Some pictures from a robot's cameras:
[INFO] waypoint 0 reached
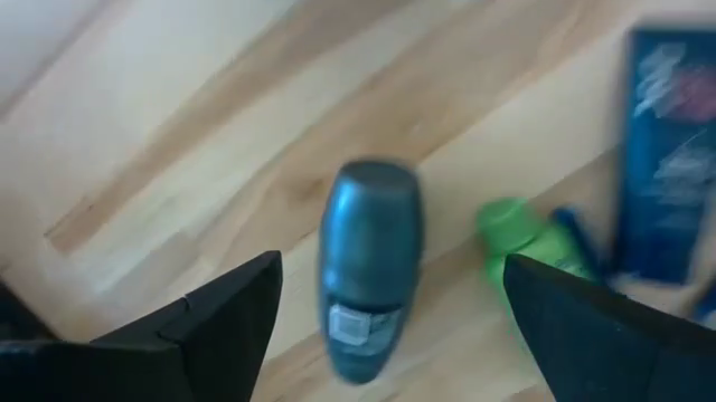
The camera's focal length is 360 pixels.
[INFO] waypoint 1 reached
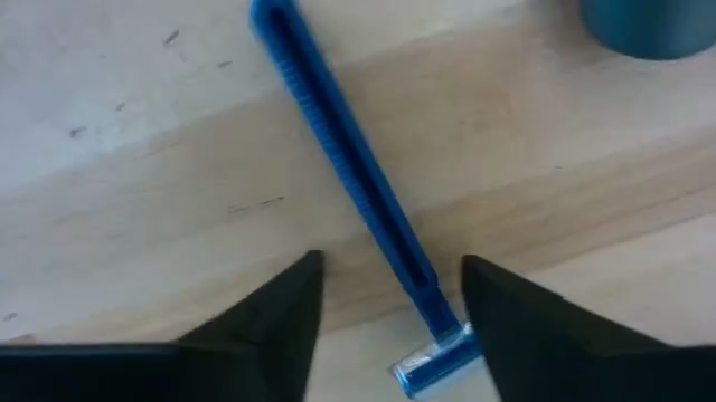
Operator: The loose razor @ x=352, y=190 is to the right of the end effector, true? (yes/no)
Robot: no
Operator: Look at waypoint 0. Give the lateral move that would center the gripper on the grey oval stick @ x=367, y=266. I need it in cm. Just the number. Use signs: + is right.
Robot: -0.8
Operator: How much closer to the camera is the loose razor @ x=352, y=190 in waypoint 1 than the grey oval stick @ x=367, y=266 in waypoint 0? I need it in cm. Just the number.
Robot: 4.5
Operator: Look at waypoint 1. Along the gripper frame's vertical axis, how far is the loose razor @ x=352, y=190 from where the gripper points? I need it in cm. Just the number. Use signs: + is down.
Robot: -2.6
